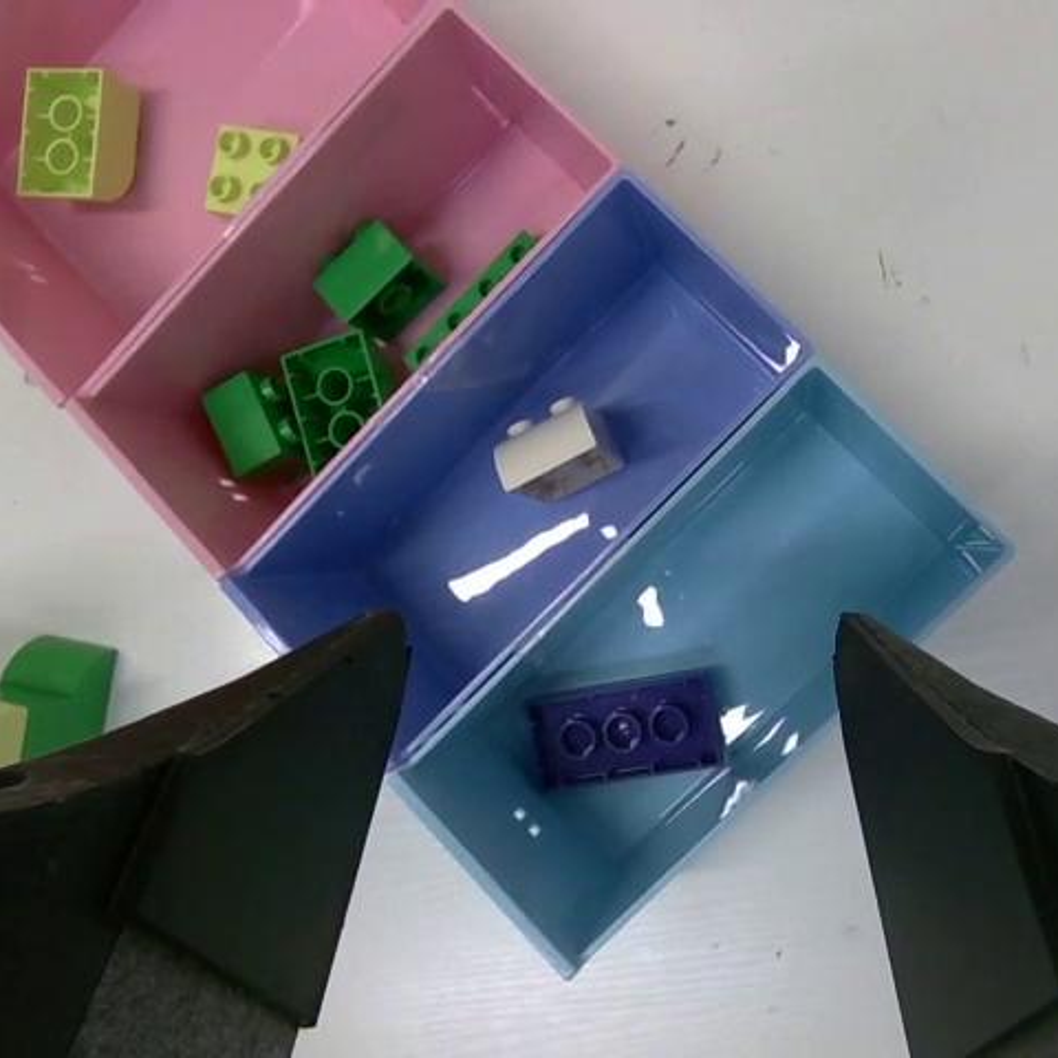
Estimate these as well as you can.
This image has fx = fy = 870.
Q1. Robot gripper fingers open to 0.02 m: is the dark green lego at [373, 285] too wide to fit between them?
A: No B: Yes
A1. B

Q2. How do I get the pink tray at [450, 148] to the location of the dark green lego at [373, 285]? Answer in camera directions: left/right, up/down, forward/back.
A: right by 0.02 m, then up by 0.05 m, then back by 0.01 m B: right by 0.02 m, then down by 0.05 m, then back by 0.01 m C: left by 0.02 m, then down by 0.05 m, then back by 0.01 m D: left by 0.02 m, then up by 0.05 m, then back by 0.01 m
A2. C

Q3. Toward the pink tray at [450, 148]: must the light blue tray at [814, 519] shift left or right in the frame?
A: left B: right
A3. A

Q4. On screen, is the light blue tray at [814, 519] positioned down or up compared with the dark green lego at [373, 285]?
A: up B: down
A4. B

